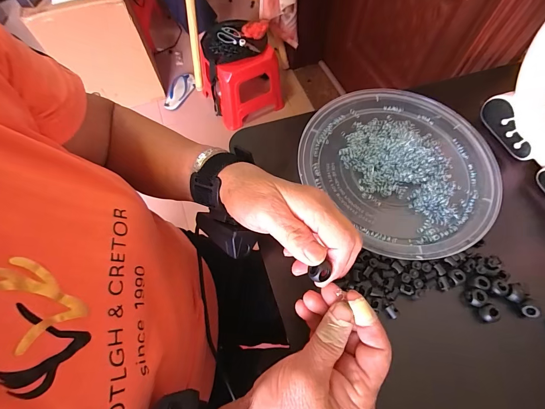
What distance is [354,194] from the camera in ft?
1.157

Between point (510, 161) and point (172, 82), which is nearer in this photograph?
point (510, 161)

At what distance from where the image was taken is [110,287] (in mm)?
216

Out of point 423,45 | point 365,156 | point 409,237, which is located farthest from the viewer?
point 423,45

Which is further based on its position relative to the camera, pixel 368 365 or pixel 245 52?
pixel 245 52

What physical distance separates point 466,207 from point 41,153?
0.412 meters

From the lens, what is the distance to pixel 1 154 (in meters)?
0.179

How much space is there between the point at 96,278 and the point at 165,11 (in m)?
1.896

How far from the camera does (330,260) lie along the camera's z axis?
21.6 cm

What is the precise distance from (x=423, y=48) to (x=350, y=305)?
3.322 ft

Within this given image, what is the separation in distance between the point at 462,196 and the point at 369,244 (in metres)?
0.136

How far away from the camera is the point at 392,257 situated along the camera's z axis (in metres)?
0.311

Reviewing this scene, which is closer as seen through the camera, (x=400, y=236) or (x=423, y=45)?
(x=400, y=236)

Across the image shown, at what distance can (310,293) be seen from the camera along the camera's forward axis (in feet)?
0.779

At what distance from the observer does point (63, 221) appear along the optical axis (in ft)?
0.647

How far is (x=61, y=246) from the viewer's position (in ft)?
0.635

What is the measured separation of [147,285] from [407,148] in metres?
0.320

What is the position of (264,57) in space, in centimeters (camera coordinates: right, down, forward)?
(-3.3, -59.3, 117.3)

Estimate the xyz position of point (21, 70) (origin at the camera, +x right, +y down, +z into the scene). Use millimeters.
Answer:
(-173, -92, 200)

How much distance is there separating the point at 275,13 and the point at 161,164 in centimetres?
121.4

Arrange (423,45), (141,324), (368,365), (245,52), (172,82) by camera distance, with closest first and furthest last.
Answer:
(368,365) < (141,324) < (423,45) < (245,52) < (172,82)

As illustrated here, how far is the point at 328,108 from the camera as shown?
0.394m

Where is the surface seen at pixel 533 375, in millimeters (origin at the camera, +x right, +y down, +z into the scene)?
(311, 202, 346)
